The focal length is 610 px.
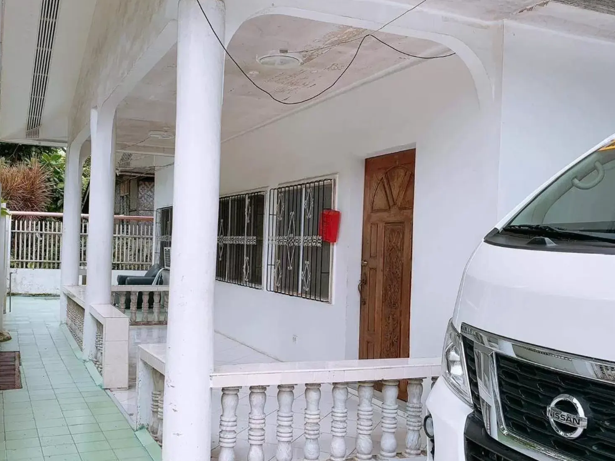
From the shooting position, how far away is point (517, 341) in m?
2.12

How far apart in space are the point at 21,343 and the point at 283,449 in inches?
219

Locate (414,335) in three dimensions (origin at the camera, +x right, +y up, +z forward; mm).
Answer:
(854, -845, 4974)

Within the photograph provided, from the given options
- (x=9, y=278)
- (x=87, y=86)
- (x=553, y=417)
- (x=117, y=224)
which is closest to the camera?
(x=553, y=417)

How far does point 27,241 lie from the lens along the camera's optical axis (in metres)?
14.2

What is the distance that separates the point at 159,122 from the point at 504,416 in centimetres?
694

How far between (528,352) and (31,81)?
28.5 ft

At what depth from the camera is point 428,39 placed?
4.23 meters

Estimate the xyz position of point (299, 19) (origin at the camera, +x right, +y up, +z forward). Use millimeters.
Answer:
(-66, 1512, 4486)

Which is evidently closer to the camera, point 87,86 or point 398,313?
point 398,313

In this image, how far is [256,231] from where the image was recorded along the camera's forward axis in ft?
26.6

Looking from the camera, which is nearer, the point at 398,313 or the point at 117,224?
the point at 398,313

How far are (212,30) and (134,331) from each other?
21.3ft

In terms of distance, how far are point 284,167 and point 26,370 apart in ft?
12.2

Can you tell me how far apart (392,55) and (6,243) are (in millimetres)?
6649

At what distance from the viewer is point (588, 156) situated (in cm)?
281

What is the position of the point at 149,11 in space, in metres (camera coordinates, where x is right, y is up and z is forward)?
(-1.18, 1.62, 4.56)

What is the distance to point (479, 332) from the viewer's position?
229 centimetres

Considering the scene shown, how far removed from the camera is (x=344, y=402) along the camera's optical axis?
3.89 meters

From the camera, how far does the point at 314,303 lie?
654 cm

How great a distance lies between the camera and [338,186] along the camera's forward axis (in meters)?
6.24

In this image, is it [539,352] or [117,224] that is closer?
[539,352]

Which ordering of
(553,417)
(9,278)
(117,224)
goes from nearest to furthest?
(553,417)
(9,278)
(117,224)
